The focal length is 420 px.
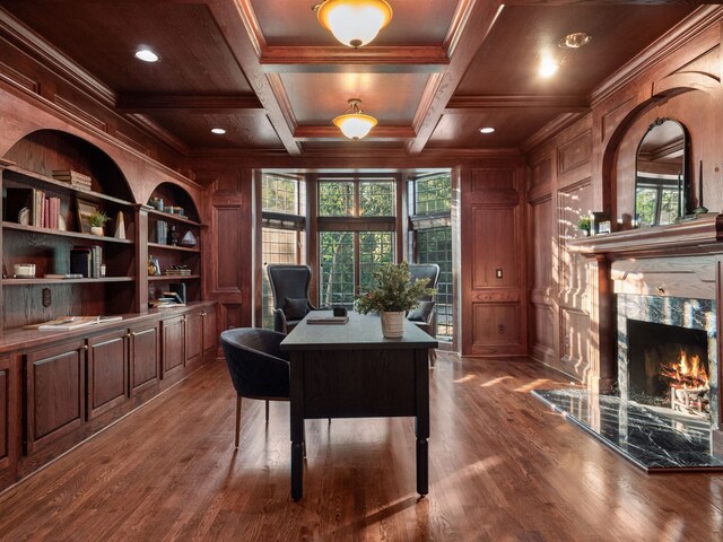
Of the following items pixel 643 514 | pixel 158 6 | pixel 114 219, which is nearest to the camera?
pixel 643 514

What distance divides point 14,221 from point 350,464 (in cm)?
279

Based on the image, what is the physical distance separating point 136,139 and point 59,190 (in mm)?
1513

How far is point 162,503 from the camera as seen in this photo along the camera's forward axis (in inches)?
85.0

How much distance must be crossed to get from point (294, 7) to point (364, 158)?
3123mm

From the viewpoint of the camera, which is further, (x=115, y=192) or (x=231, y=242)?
(x=231, y=242)

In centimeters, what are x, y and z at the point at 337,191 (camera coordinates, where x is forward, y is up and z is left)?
(671, 128, 39)

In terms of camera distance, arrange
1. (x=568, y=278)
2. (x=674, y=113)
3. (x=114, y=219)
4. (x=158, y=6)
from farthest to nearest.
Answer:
(x=568, y=278), (x=114, y=219), (x=674, y=113), (x=158, y=6)

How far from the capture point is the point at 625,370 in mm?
3844

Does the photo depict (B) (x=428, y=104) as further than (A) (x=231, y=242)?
No

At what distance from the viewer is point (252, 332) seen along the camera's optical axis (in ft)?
10.3

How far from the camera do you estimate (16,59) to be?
2971 mm

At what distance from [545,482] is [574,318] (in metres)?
2.77

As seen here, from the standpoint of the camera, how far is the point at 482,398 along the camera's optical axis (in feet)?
12.8

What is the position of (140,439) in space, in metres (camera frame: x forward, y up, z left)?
(2.98, -1.21, 1.58)

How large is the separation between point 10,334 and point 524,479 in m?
3.22

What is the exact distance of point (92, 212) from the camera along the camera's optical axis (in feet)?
12.2

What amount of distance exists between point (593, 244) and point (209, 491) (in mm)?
3650

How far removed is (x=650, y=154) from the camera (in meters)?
3.45

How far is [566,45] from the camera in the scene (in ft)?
10.4

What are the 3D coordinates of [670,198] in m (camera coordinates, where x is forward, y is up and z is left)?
(3.16, 0.55, -2.35)

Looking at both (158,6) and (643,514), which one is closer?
(643,514)

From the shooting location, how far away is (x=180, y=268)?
5469 millimetres
